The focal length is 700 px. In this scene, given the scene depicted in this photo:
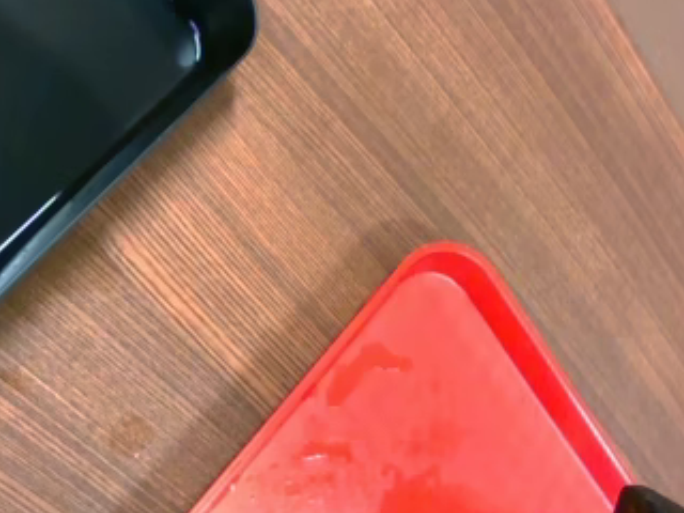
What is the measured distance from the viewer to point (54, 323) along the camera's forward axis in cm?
26.4

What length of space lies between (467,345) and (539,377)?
0.175 feet

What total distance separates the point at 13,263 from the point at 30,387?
5.0 centimetres

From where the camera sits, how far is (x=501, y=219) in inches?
16.57

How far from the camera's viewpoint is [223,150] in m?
0.318

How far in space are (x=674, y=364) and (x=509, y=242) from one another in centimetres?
17.8

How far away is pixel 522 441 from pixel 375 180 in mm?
173

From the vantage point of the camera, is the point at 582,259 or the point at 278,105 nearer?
the point at 278,105

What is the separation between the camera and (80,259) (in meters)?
0.273

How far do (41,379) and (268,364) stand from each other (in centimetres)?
10.2

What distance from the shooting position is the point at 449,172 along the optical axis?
400mm

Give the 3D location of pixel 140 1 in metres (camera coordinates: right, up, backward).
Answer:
(-0.088, 0.111, -0.296)

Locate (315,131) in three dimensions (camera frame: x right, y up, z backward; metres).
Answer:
(-0.014, 0.062, -0.350)

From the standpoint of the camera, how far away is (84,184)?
0.270m

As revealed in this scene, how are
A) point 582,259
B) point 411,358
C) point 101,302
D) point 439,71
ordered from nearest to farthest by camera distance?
point 101,302 → point 411,358 → point 439,71 → point 582,259

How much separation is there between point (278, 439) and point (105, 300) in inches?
4.01

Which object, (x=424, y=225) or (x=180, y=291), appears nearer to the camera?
(x=180, y=291)

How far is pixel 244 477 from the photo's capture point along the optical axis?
303 millimetres

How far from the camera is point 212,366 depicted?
303 mm

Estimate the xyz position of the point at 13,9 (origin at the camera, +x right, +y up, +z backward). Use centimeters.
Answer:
(-13.0, 9.8, -26.5)

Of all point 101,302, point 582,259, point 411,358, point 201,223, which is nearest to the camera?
point 101,302

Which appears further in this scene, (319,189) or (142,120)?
(319,189)

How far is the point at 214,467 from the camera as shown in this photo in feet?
0.977
